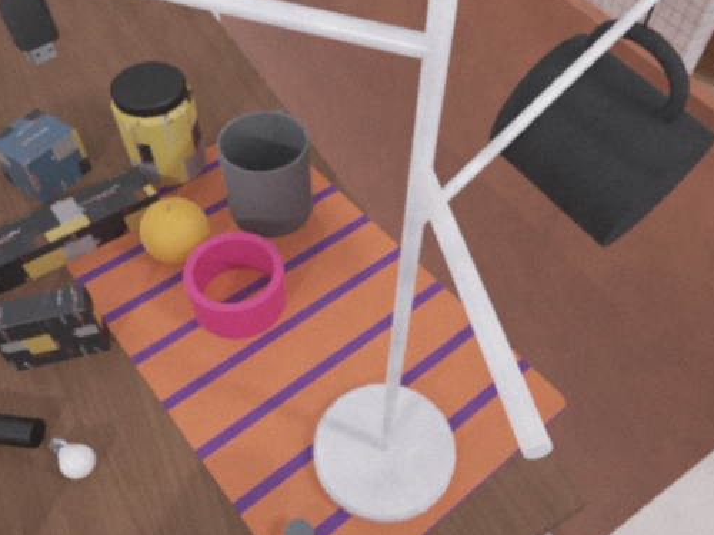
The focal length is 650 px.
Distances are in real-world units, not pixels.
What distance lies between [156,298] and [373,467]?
0.899ft

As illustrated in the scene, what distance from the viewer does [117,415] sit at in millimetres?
569

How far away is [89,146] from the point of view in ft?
2.538

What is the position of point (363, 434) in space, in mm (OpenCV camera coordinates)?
(5, 141, 546)

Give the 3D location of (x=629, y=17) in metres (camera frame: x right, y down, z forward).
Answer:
(0.137, -0.126, 0.330)

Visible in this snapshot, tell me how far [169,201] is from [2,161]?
8.31 inches

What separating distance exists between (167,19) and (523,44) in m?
0.501

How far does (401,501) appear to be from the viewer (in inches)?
20.17

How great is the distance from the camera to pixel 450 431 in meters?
0.551

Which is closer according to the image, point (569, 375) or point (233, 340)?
point (233, 340)

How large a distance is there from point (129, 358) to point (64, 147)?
0.256 metres

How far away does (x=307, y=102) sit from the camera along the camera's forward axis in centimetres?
150.8

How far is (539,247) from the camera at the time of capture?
91.2 centimetres

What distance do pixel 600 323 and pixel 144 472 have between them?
0.598 meters

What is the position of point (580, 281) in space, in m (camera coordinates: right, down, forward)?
(0.296, 0.019, 0.859)

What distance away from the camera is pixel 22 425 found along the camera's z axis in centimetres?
53.5

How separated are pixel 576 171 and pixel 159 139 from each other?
0.447 metres

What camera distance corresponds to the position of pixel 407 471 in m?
0.527

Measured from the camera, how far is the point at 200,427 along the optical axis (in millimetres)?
562
